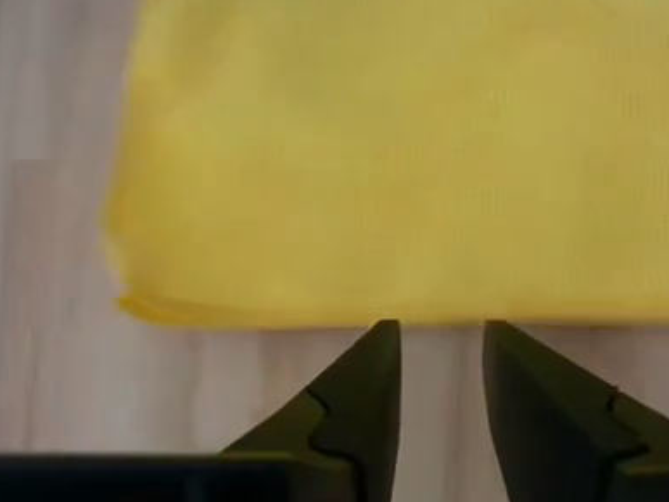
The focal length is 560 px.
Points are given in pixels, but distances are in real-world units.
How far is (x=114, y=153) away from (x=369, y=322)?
0.118 meters

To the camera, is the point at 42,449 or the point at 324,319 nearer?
the point at 324,319

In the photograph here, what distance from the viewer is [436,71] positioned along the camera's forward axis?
0.583 ft

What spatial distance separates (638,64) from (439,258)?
82 millimetres

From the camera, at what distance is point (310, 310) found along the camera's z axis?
7.12 inches

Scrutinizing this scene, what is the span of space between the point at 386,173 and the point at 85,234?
0.383 feet

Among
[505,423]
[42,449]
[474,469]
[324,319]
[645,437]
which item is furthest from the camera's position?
[42,449]

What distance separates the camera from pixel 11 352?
222 millimetres

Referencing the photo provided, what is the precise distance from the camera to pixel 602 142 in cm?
15.6

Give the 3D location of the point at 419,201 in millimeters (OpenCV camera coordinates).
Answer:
(27, -15, 174)

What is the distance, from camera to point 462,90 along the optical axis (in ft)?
0.570

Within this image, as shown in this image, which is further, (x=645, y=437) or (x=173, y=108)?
(x=173, y=108)

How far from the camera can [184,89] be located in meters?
0.213

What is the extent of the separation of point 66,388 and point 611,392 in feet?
0.639

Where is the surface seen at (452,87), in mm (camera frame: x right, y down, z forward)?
(38, -52, 175)

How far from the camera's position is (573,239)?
156mm

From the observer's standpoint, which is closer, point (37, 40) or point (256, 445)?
point (256, 445)

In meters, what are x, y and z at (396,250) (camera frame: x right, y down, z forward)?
(0.020, 0.000, 0.174)

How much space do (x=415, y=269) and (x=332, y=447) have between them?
0.114m

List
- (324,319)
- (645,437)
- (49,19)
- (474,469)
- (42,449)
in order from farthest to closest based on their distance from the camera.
1. (49,19)
2. (42,449)
3. (324,319)
4. (474,469)
5. (645,437)

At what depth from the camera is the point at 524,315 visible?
15.7cm

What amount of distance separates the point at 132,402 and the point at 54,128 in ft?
0.367

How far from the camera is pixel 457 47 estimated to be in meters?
0.176
